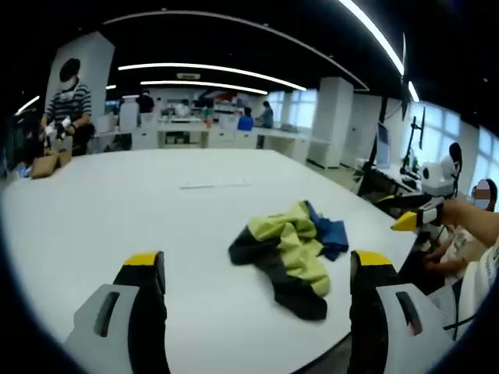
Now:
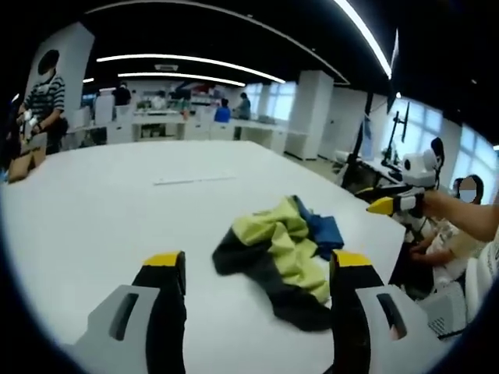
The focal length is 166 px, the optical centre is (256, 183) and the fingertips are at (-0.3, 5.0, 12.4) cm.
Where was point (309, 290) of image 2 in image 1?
[309, 282]
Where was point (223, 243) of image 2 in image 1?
[239, 238]
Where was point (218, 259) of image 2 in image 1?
[234, 251]
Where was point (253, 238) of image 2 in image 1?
[264, 235]
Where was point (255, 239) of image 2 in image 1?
[266, 236]
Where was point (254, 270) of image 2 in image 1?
[263, 262]
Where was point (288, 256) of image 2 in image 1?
[293, 252]
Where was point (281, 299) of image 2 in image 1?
[283, 289]
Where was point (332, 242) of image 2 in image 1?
[338, 244]
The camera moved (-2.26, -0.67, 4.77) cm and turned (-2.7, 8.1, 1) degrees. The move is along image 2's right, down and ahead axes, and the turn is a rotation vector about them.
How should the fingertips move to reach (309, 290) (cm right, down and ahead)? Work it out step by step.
Match in image 1: (309, 282)
Lens distortion: significant, but it mostly cancels in the depth
Corrected for the turn = (309, 282) rotated by (2.7, -8.1, -1) degrees = (285, 268)
Parallax in x = 285 - 309 = -24 px
Pixels from centre = 285 - 256 = 29 px
Depth = (focal length · move right - pixels from centre · move ahead) / parallax = (166 · (-2.26) - 29 · 4.77) / (-24) = (-375.16 - 138.33) / (-24) = -513.49 / (-24) = 21.4 cm
Right of the camera ≈ 8.4 cm
Down from the camera ≈ 16.9 cm
From the fingertips = (right, down, depth) - fingertips = (8.4, 16.9, 21.4) - (-0.3, 5.0, 12.4) = (8.7, 11.9, 9.0) cm
Is that point where the fingertips would close? no
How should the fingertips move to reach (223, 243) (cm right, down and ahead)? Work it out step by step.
Match in image 1: (239, 238)
Lens distortion: small
Corrected for the turn = (239, 238) rotated by (2.7, -8.1, -1) degrees = (216, 231)
Parallax in y = 231 - 243 = -12 px
Pixels from centre = 231 - 183 = 48 px
Depth = (focal length · move down - pixels from centre · move ahead) / parallax = (166 · (-0.67) - 48 · 4.77) / (-12) = (-111.22 - 228.96) / (-12) = -340.18 / (-12) = 28.3 cm
Right of the camera ≈ -6.0 cm
Down from the camera ≈ 10.8 cm
From the fingertips = (right, down, depth) - fingertips = (-6.0, 10.8, 28.3) - (-0.3, 5.0, 12.4) = (-5.7, 5.8, 15.9) cm
Is that point where the fingertips would close? no
